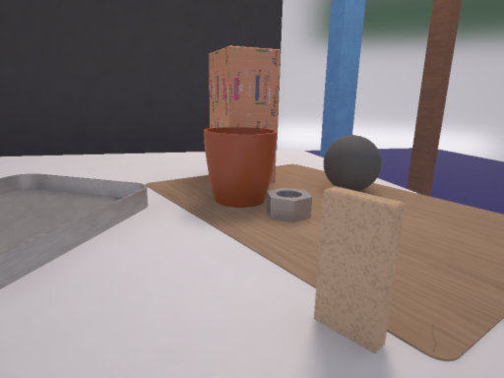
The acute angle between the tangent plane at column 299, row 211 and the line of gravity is 0°.
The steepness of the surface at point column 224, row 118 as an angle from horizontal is 90°.
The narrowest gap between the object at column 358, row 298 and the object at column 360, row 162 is 22.6cm.
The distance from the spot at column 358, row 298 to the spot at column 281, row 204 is 16.2cm.
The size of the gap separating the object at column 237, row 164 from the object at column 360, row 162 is 7.1cm.
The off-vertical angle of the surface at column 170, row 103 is 0°.
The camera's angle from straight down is 75°.
